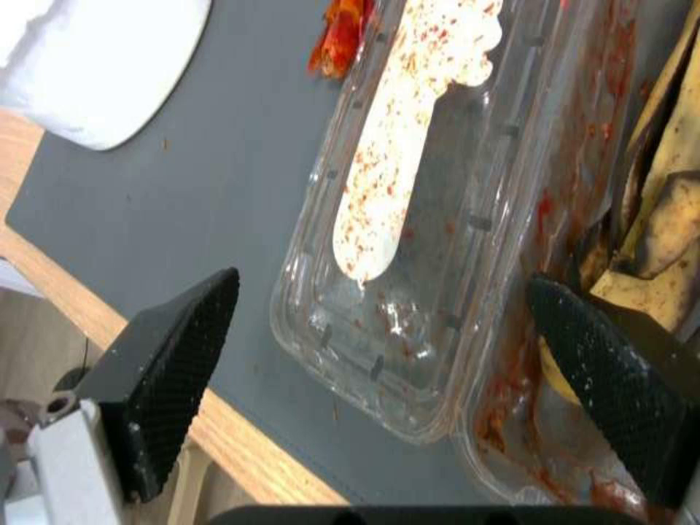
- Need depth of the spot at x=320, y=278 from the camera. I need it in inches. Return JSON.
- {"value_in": 7.4}
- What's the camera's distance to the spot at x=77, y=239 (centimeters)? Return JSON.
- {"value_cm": 30.3}
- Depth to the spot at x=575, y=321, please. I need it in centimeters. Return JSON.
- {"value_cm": 9.6}
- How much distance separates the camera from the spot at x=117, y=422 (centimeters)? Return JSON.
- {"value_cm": 7.1}
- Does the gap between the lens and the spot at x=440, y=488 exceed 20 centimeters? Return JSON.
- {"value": false}
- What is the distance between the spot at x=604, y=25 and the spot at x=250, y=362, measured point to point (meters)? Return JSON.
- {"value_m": 0.202}
